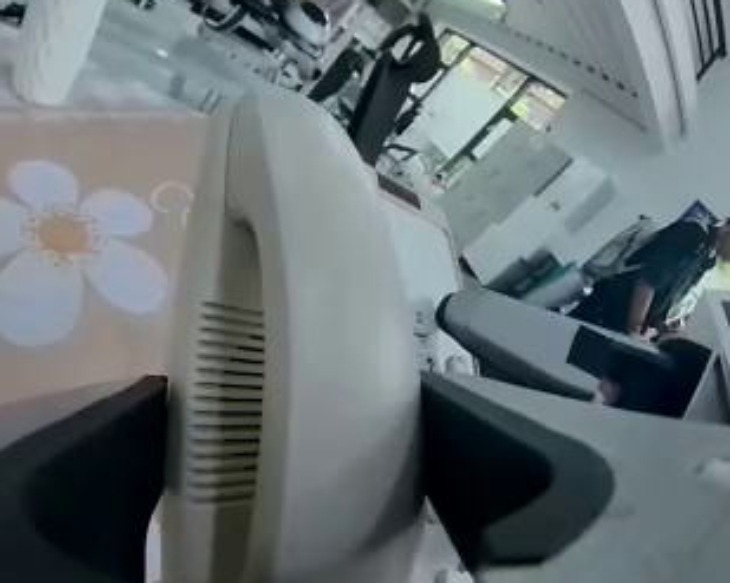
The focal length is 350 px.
Is the point at <407, 168> nearer to the point the photo was taken from than the point at <594, 185>? -> No.
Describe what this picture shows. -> A gripper with two dark fingers holds a pale, vented plastic object in a bright room, with a flower-patterned surface on the left and a person in dark clothing in the background on the right.
Please tell me the depth of the point at pixel <277, 392> as seen from the camera. -> Roughly 8 centimeters.
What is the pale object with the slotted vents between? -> It is between the two dark gripper fingers.
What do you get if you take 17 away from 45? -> Taking 17 away from 45 leaves 28.
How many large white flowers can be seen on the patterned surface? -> One flower
